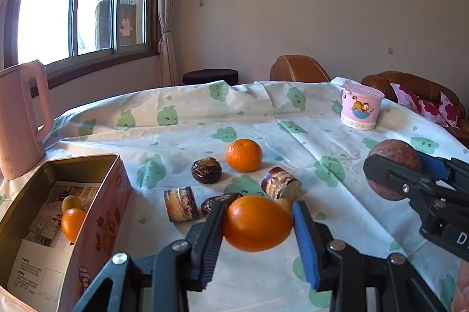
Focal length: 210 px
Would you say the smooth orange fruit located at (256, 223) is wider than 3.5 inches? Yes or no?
no
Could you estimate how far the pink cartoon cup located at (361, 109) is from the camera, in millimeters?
Somewhere near 389 millimeters.
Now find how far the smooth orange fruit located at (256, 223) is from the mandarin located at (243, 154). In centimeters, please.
About 15.6 centimeters, straight-line.
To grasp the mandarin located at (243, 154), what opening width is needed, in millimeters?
roughly 47 millimeters
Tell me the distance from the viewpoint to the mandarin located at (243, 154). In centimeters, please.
Roughly 25.0 centimeters from the viewpoint.
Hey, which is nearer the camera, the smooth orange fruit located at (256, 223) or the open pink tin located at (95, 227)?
The smooth orange fruit is nearer.
